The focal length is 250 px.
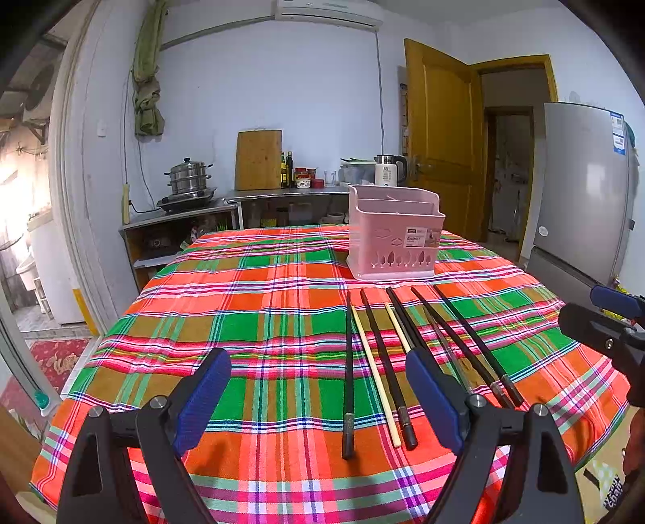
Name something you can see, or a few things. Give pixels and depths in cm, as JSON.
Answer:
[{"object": "pink basket", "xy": [393, 238], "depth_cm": 36.1}, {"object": "chopsticks", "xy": [387, 363], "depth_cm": 22.6}, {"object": "tabletop", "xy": [242, 323], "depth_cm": 28.5}]

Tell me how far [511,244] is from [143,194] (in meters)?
4.50

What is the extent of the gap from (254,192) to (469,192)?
1712 mm

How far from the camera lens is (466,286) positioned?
35.8 cm

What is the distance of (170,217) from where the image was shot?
114.0 centimetres

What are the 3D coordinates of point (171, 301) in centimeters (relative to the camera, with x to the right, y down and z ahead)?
(-22.1, 2.9, 32.2)

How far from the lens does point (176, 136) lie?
4.350ft

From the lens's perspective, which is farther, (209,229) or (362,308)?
(209,229)

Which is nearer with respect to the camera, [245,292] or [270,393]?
[270,393]

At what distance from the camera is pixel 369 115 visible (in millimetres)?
1601

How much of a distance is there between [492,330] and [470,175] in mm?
1982

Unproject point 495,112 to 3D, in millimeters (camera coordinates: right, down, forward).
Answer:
(2396, -2318, 2122)

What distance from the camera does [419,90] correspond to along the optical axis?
4.133ft

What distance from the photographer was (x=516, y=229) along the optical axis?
3.03 meters

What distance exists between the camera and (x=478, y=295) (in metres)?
0.33

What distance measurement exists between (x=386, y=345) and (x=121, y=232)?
59.15 inches

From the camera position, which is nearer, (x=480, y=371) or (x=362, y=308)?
(x=480, y=371)

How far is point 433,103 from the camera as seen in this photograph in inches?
51.79
